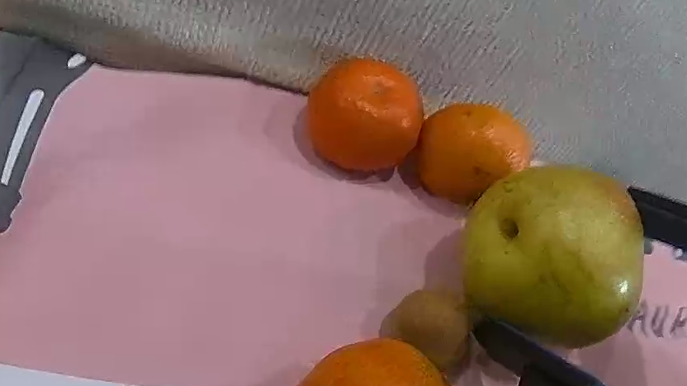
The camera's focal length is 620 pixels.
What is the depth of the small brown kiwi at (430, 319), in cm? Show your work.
Real span: about 2.7 cm
Opposite edges: (400, 302), (471, 344)
Apparent span = sqrt((471 - 400)^2 + (344 - 302)^2) = 82 px
Depth = focal length * real span / apparent span = 620 * 2.7 / 82 = 20.4 cm
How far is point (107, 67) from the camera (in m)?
0.19
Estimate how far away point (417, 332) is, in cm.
18.9
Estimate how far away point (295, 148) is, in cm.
22.0
